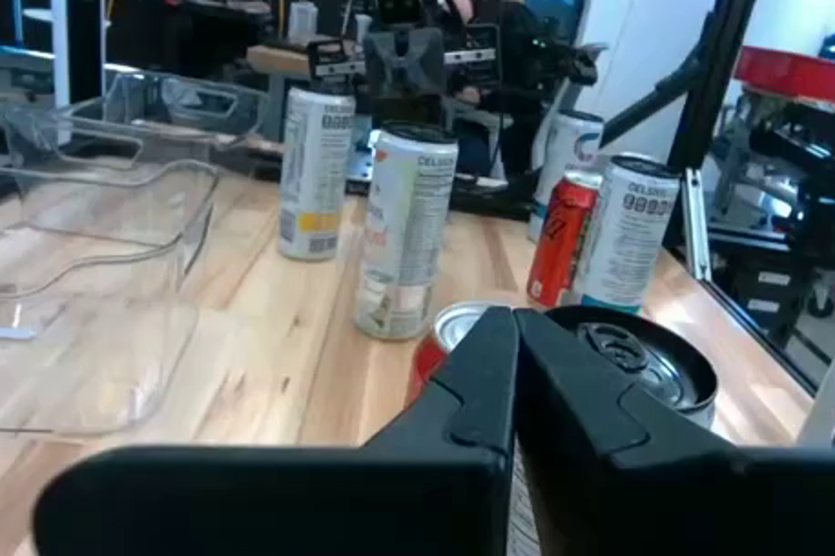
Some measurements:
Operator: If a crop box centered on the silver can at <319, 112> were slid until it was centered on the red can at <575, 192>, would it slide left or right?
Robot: right
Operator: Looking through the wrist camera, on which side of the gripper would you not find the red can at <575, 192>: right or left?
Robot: left
